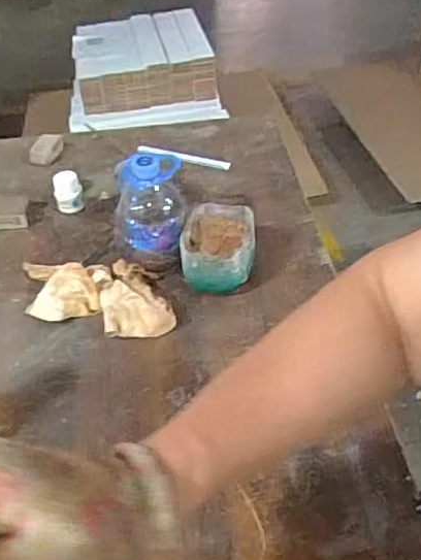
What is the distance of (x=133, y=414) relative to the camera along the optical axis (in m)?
0.60

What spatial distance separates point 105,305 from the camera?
2.245 feet

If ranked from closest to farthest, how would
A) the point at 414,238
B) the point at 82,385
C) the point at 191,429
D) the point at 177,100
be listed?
the point at 191,429
the point at 414,238
the point at 82,385
the point at 177,100

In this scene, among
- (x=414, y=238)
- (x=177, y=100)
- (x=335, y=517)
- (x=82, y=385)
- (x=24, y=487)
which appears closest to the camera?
(x=24, y=487)

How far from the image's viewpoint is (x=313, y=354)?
0.34m

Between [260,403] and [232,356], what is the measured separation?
0.32 meters

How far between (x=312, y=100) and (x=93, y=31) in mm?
901

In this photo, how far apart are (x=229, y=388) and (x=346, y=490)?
0.798ft

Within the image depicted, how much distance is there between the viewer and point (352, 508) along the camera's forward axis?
0.50 meters

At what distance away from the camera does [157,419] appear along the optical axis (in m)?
0.60

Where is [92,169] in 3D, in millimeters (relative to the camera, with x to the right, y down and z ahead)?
(-191, -178, 981)

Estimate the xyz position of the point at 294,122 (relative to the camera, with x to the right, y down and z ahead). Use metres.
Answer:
(0.326, -0.608, 2.358)

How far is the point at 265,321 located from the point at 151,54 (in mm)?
1749

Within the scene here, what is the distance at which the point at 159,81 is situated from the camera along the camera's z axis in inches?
76.12

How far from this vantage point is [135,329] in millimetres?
660

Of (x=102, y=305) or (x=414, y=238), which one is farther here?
(x=102, y=305)

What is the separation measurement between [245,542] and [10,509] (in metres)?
0.30

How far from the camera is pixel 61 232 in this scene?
2.742 ft

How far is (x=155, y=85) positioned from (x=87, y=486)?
183.8 centimetres

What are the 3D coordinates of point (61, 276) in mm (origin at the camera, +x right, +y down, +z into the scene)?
(-174, -3, 702)

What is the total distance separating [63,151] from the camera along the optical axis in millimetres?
981

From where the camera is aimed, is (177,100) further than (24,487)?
Yes

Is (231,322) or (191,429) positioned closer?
(191,429)
